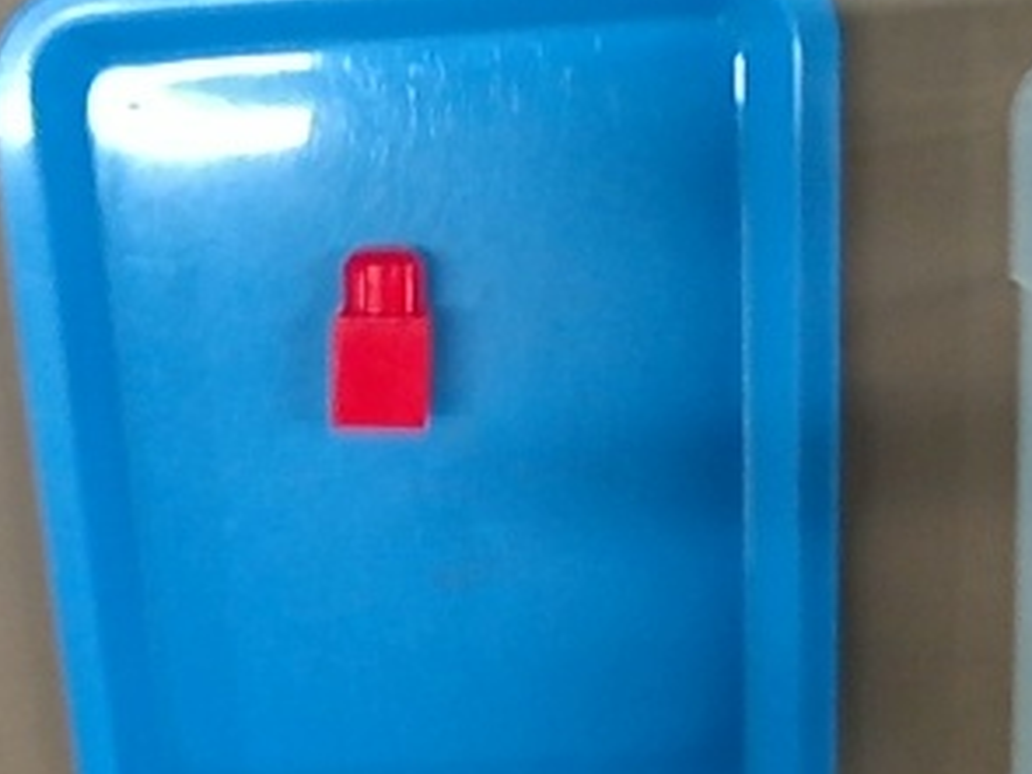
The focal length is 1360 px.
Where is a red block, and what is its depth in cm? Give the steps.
Pixel: (383, 337)
Edges: (381, 250), (381, 432)
Size in pixels = 432 − 250 = 182 px
True size ≈ 6.0 cm
Distance = focal length × true size / size in pixels = 1360 × 6.0 / 182 = 44.8 cm
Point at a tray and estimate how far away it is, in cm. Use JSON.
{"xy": [57, 488], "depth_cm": 46.2}
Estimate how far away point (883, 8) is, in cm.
44.1
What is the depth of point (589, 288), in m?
0.465
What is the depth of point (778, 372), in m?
0.453
